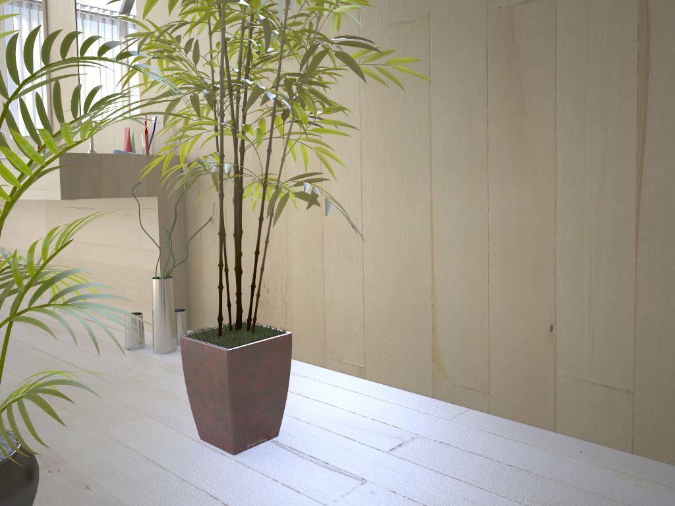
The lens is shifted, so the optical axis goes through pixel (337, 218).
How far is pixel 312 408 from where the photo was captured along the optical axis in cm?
167

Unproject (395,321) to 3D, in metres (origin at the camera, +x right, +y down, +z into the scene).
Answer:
(0.18, 0.32, 1.81)

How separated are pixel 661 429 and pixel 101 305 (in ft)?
4.01

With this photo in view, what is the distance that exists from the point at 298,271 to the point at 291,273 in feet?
0.13

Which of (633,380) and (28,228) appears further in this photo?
(28,228)

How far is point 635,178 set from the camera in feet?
4.32

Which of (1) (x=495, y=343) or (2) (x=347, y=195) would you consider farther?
(2) (x=347, y=195)

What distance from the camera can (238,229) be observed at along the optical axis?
1446 mm

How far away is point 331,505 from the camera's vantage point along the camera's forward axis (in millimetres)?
1160

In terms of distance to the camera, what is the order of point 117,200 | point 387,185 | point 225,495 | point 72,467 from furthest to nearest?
point 117,200 → point 387,185 → point 72,467 → point 225,495

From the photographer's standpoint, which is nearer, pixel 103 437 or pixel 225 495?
pixel 225 495

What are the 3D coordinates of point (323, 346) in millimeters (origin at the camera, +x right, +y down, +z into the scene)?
(-47, 446, 2027)

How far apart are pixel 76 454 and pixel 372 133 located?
1.19 m

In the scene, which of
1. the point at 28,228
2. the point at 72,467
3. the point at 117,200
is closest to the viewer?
the point at 72,467

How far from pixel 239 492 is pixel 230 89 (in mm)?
901

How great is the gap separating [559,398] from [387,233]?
0.67 meters

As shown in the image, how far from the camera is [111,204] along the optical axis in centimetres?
275

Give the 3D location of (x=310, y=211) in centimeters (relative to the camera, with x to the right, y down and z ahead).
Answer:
(-10, -2, 204)

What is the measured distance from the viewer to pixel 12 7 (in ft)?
12.3

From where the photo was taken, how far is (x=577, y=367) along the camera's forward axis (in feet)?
4.70

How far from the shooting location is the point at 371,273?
186 centimetres

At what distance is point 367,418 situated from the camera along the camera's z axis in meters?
1.58

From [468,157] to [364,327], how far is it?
2.16 ft
